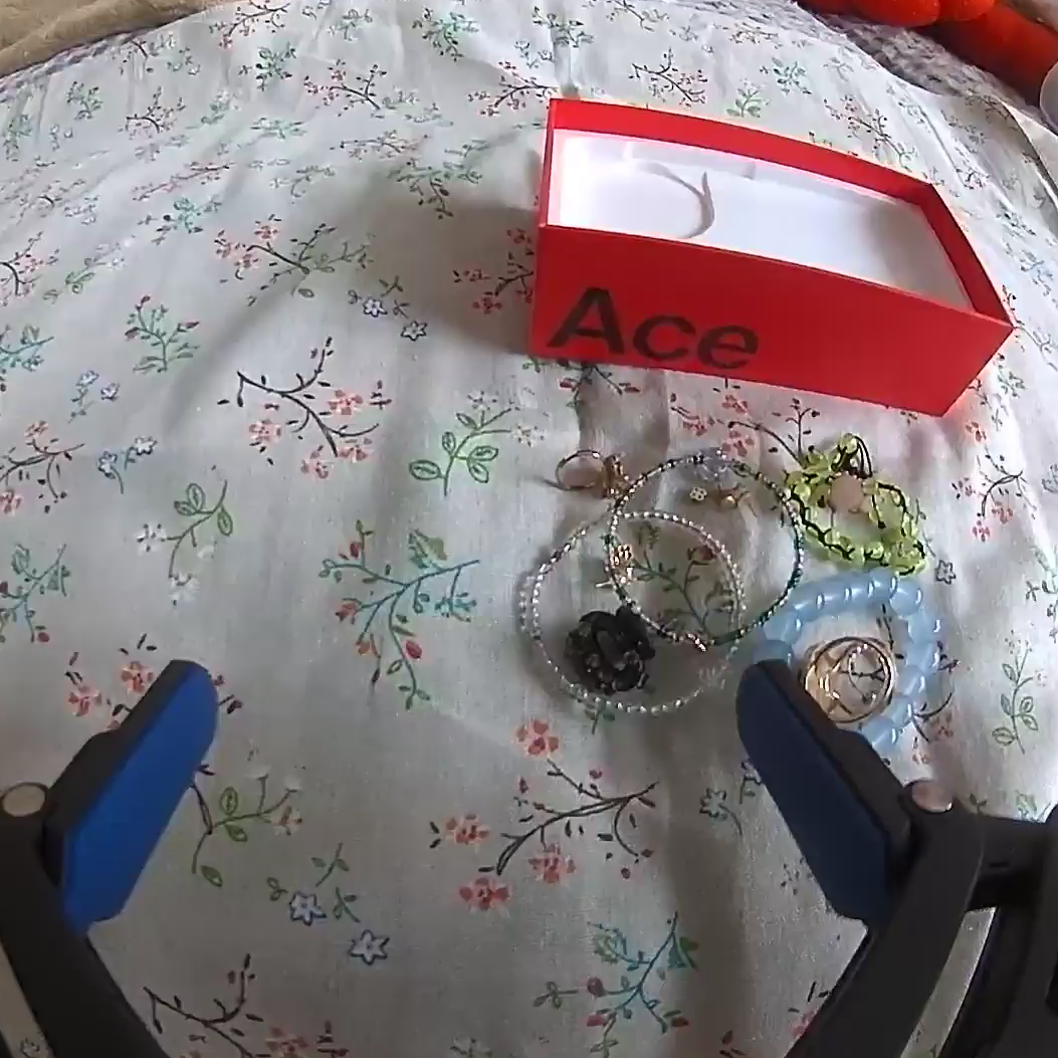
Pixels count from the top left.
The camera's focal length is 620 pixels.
**Question:** Horizontally in the photo, is the path from the dark beaded charm to the red cardboard box at [858, 293] to the right or to the left?
**Answer:** right

**Question:** Hey, can you tell me if the dark beaded charm is wider than 2 in? Reply YES or NO.
**Answer:** NO.

**Question:** Tell me if the red cardboard box at [858, 293] is up or down from the dark beaded charm in this photo.
**Answer:** up

